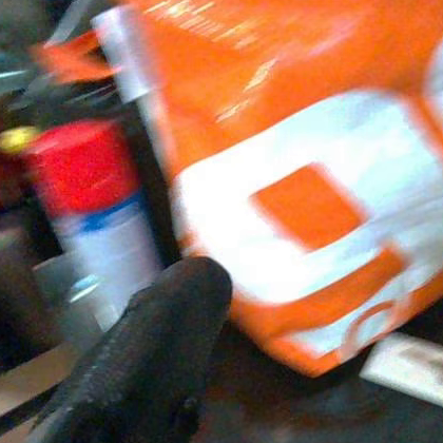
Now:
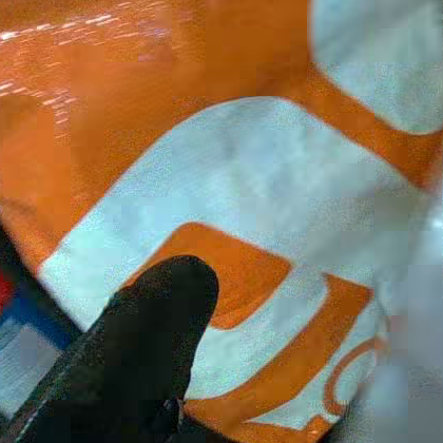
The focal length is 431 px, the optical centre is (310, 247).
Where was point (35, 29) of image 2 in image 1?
[276, 10]
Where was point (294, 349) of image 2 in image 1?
[341, 286]
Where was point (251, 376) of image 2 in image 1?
[305, 296]
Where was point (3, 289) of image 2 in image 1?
[134, 181]
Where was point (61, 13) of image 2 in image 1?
[295, 6]
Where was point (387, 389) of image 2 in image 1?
[390, 351]
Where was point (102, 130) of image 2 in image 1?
[288, 84]
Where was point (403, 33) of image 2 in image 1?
out of view
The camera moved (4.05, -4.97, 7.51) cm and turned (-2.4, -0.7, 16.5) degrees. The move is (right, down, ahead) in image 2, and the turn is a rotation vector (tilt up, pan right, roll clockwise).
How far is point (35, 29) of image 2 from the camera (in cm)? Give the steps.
Match in image 1: (276, 10)
Lens distortion: small
Corrected for the turn = (276, 10) rotated by (2.4, 0.7, -16.5) degrees = (211, 6)
Disparity in x = 211 - 35 = 176 px
Pixels from centre = 211 - 310 = -99 px
Depth = (focal length × move right - pixels from centre × move ahead) / disparity = (431 × 4.05 - (-99) × 7.51) / 176 = (1745.55 - (-743.49)) / 176 = 2489.04 / 176 = 14.1 cm
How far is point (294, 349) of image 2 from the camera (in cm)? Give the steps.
Match in image 1: (341, 286)
Lens distortion: small
Corrected for the turn = (341, 286) rotated by (2.4, 0.7, -16.5) degrees = (353, 257)
Disparity in y = 257 - 349 = -92 px
Pixels from centre = 257 - 247 = 10 px
Depth = (focal length × move down - pixels from centre × move ahead) / disparity = (431 × (-4.97) - 10 × 7.51) / (-92) = (-2142.07 - 75.1) / (-92) = -2217.17 / (-92) = 24.1 cm
